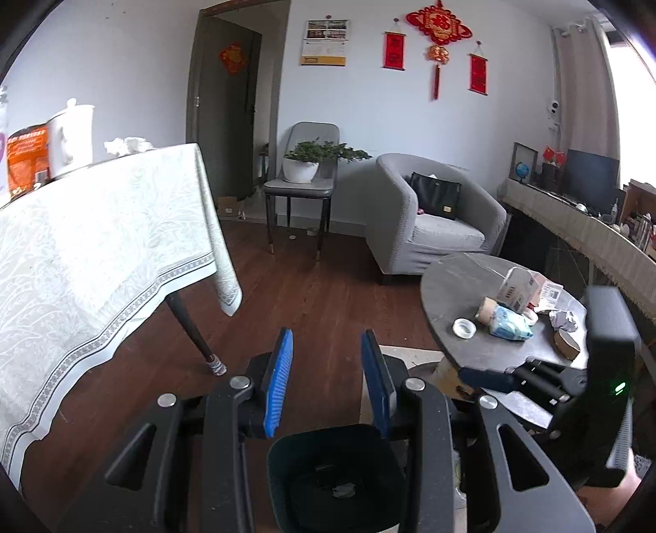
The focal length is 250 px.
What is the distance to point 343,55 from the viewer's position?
1247mm

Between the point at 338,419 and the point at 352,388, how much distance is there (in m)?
0.13

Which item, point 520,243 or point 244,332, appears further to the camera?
point 520,243

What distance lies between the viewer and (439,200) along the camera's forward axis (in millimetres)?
1327

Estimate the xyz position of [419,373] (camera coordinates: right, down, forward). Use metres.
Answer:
(0.279, 0.306, 0.677)

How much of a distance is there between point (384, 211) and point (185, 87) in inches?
76.90

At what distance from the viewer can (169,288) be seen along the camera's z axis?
0.43m

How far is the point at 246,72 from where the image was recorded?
6.237ft

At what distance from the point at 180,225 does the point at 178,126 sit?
6.136ft

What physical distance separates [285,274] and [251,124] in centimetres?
194.1

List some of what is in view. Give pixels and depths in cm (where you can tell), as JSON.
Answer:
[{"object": "round grey table", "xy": [463, 287], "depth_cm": 40.0}, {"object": "small box", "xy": [518, 287], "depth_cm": 33.3}, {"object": "grey armchair", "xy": [431, 226], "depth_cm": 115.6}, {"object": "cardboard roll", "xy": [485, 309], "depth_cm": 30.3}, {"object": "blue packet", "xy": [511, 325], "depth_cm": 28.0}, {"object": "crumpled grey paper", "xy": [564, 320]}]

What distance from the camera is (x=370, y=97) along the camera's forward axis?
1.38 m

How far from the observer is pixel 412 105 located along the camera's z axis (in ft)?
4.45

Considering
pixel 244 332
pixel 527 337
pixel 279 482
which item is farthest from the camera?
pixel 244 332

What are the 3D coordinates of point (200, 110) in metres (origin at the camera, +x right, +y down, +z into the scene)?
(-1.109, -1.420, 1.693)

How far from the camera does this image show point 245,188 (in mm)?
2563

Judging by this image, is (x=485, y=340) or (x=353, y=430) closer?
(x=485, y=340)

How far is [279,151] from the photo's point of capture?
1673 millimetres
